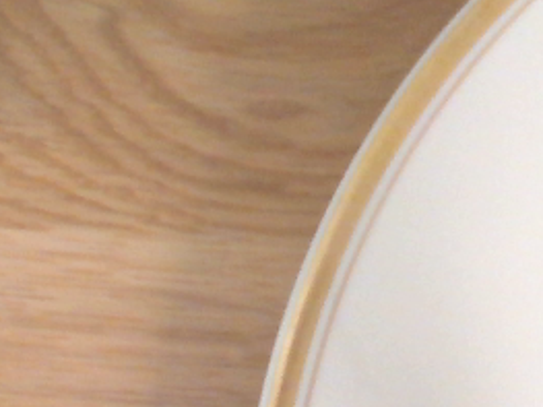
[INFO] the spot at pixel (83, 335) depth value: 199 mm.
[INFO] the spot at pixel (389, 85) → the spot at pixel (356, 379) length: 52 mm.
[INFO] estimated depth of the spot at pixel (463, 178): 182 mm.
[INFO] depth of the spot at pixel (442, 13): 207 mm.
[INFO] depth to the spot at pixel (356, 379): 178 mm.
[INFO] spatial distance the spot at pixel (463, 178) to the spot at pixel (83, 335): 65 mm.
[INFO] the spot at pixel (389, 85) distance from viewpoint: 205 mm.
